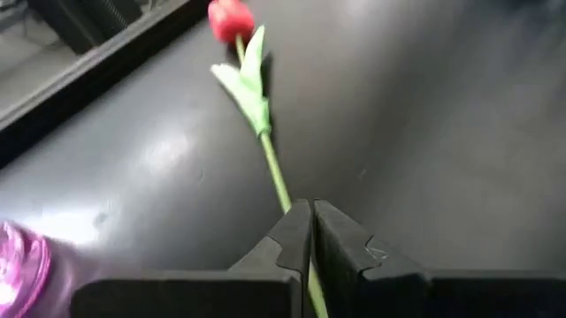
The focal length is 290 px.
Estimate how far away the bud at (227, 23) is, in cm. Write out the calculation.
True span ≈ 3.9 cm
Endpoints: (209, 23), (254, 23)
Span in pixels = 254 - 209 = 45 px
Depth = focal length * true span / span in pixels = 290 * 3.9 / 45 = 25.1 cm
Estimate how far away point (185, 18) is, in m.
0.291
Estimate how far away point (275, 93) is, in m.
0.208
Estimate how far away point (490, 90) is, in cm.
17.2
